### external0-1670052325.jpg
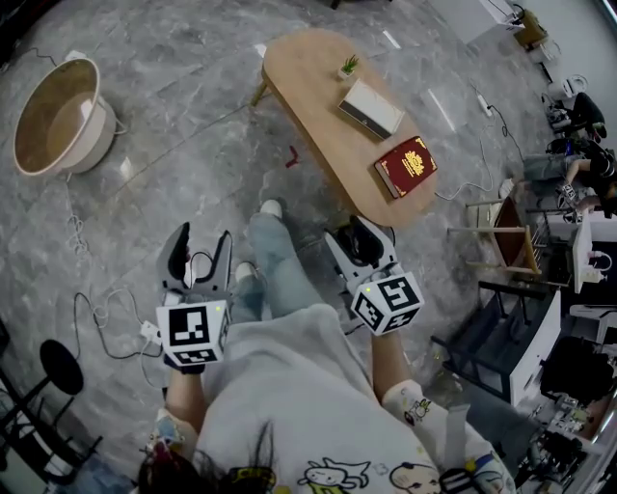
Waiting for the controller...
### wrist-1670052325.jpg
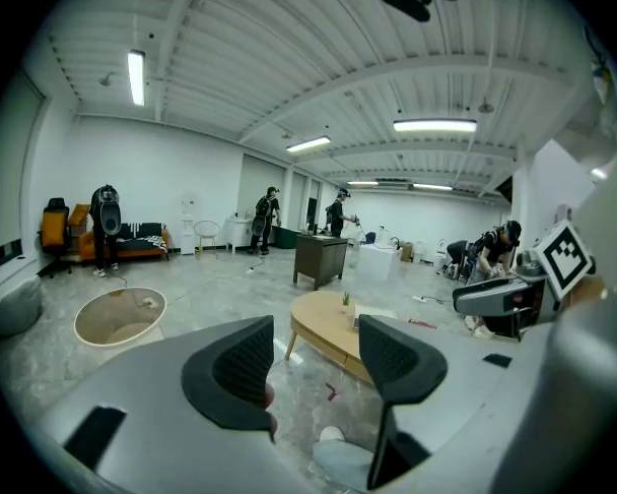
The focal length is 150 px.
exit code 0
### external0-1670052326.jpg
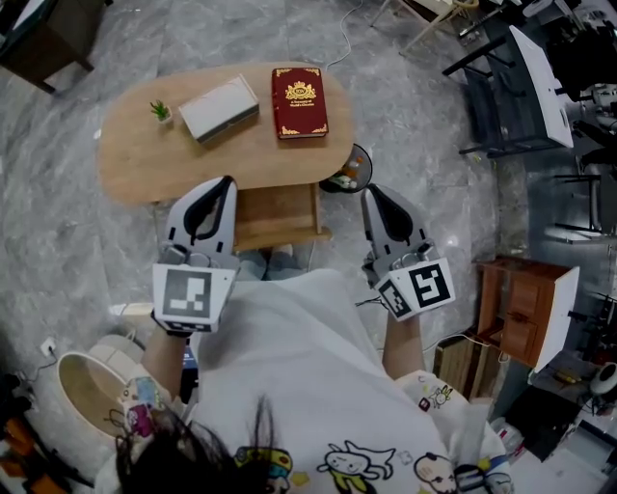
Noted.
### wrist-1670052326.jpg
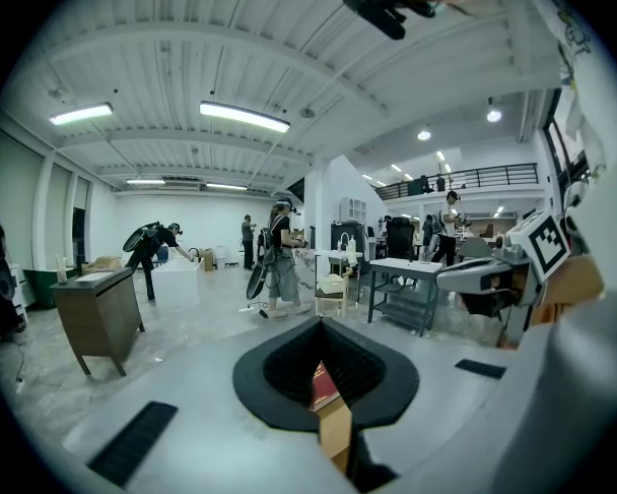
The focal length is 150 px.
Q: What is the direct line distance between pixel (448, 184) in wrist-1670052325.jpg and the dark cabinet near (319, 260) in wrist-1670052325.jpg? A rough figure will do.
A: 4.7 m
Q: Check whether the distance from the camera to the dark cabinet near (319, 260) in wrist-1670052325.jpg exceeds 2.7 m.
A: nope
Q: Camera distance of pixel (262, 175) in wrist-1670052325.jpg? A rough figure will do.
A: 4.1 m
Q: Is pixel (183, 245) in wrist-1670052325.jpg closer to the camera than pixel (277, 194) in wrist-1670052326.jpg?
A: yep
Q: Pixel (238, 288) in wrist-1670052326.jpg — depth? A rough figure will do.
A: 2.9 m
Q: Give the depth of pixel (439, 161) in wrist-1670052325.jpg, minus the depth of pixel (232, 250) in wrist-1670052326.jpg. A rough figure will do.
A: -2.5 m
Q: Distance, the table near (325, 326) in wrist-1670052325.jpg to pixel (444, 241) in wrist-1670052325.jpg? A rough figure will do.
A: 5.7 m
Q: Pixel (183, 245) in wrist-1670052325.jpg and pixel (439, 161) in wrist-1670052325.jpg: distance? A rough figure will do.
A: 6.1 m
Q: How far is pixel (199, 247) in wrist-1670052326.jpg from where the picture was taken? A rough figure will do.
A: 4.5 m
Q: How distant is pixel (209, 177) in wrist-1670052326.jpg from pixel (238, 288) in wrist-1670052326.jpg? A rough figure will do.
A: 3.1 m
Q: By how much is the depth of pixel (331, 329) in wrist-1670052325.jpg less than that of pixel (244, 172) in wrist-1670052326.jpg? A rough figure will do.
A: 3.2 m
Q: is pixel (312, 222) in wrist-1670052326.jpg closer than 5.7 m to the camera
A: yep
